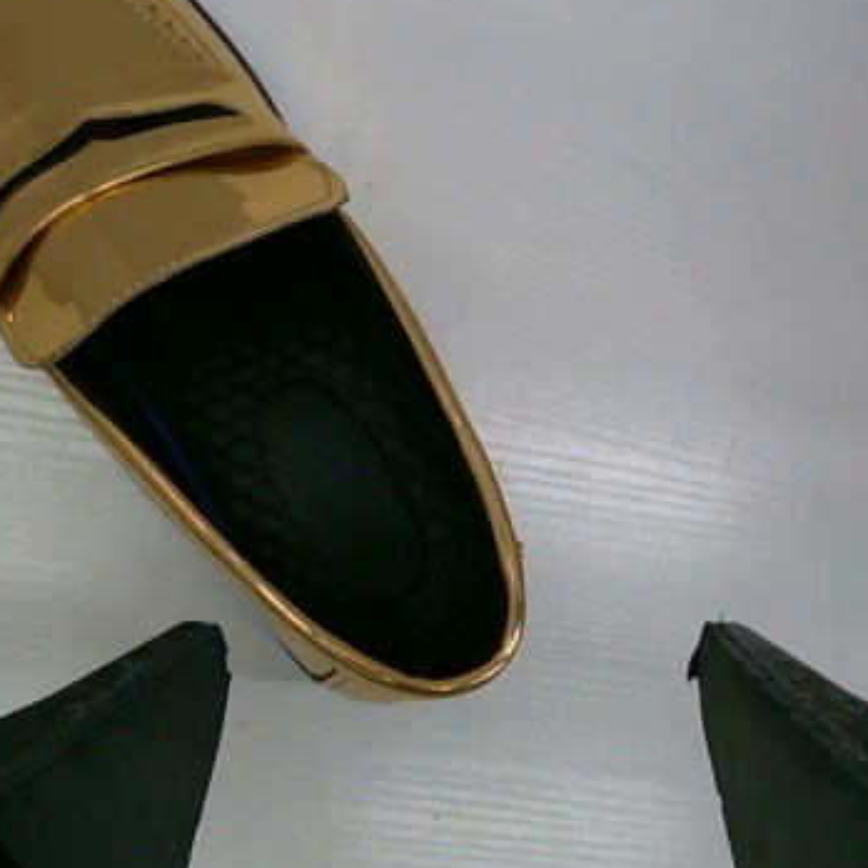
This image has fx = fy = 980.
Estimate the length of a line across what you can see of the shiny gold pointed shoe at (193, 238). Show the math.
Physical span ≈ 7.9 cm
Endpoints: (38, 365), (306, 148)
Span in pixels = sqrt((306 - 38)^2 + (365 - 148)^2) = 345 px
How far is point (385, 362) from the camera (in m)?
0.259
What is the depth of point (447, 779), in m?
0.314
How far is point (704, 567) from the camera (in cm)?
33.9
